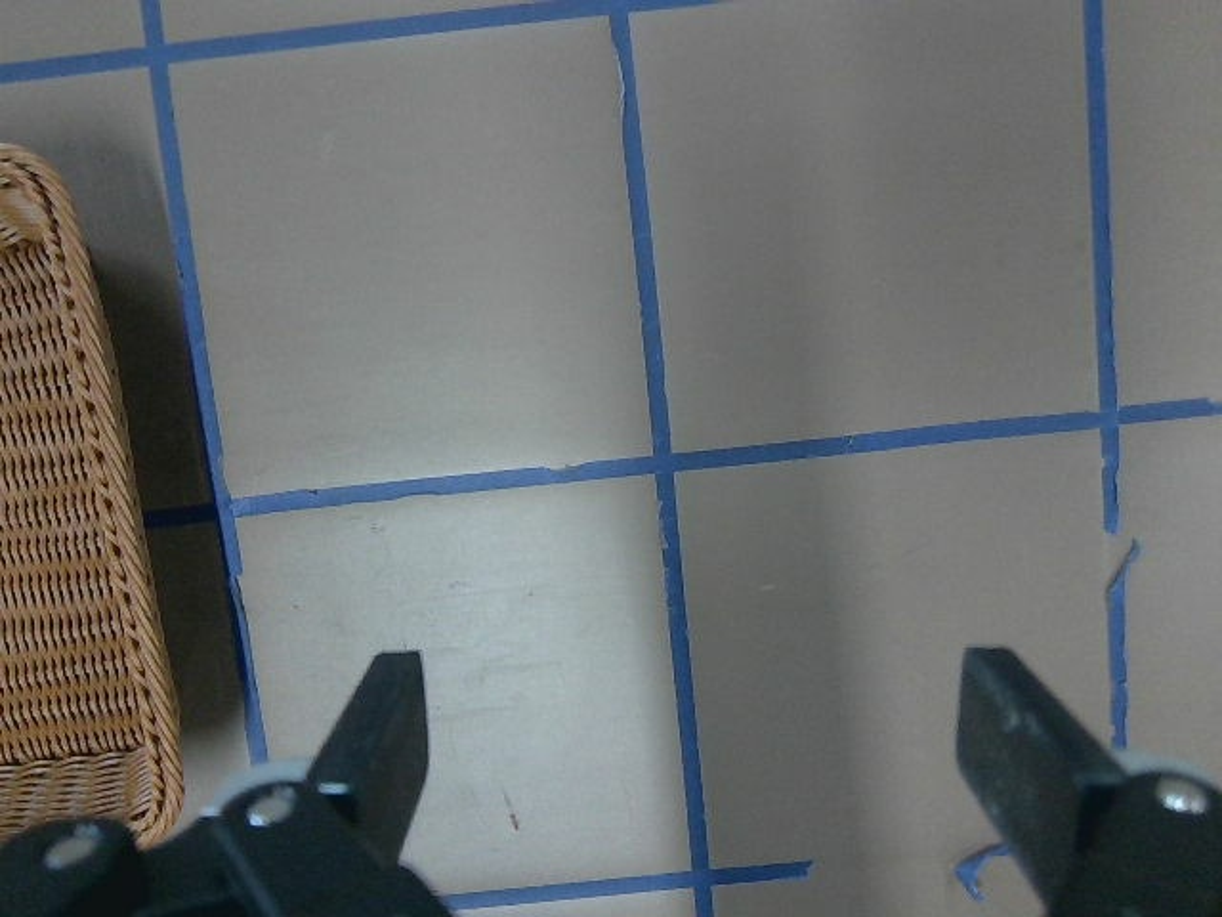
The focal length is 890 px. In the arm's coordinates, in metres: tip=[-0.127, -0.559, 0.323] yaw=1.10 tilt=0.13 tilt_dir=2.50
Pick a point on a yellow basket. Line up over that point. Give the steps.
Yellow basket: at (86, 688)
Going straight down, the gripper lands at: (650, 479)
Gap right in the image ≈ -0.296 m
Gap up in the image ≈ -0.104 m
Image right, in the arm's axes = (cos(yaw), sin(yaw)) = (cos(1.10), sin(1.10)) = (0.454, 0.891)
Image up, in the arm's axes = (-sin(yaw), cos(yaw)) = (-0.891, 0.454)
Move = gap right × image right + gap up × image up = -0.296 × (0.454, 0.891) + (-0.104) × (-0.891, 0.454) = (-0.042, -0.311) m
Target = tip + move = (-0.127, -0.559) + (-0.042, -0.311) = (-0.169, -0.870) m
Distance to move = √((-0.042)² + (-0.311)²) = 0.314 m
Lined up before moving (within 0.02 m)? 0.314 ≥ 0.02, so no
